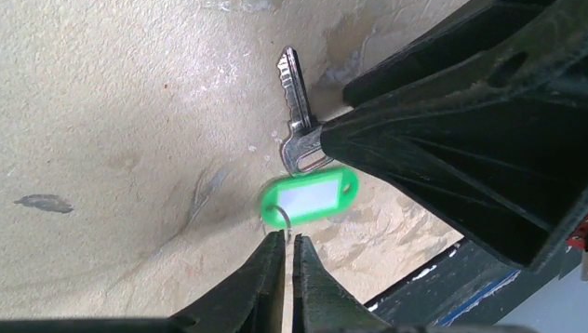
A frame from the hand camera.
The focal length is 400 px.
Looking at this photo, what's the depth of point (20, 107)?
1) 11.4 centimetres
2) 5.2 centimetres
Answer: 1
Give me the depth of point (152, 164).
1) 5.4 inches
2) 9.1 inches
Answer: 1
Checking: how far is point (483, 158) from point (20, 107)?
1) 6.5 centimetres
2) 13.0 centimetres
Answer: 2
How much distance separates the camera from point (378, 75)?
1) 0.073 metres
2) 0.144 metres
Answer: 2
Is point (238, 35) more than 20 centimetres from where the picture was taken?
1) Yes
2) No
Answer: 2
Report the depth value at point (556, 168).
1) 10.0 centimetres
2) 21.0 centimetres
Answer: 1
